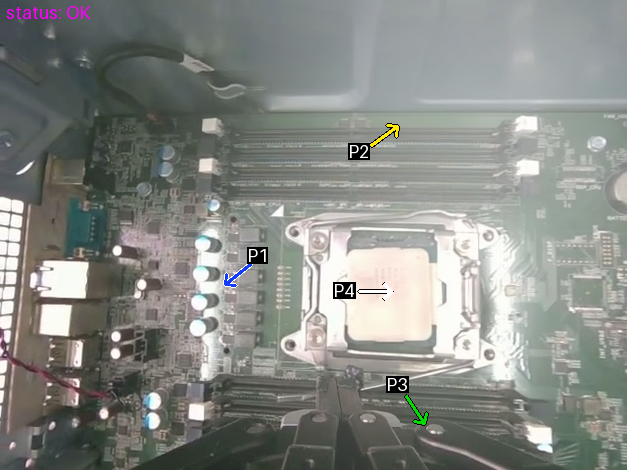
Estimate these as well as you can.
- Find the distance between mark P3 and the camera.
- ~108 mm
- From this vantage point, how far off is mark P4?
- ~182 mm
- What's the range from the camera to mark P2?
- ~197 mm
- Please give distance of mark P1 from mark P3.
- ~120 mm
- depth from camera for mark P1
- ~197 mm
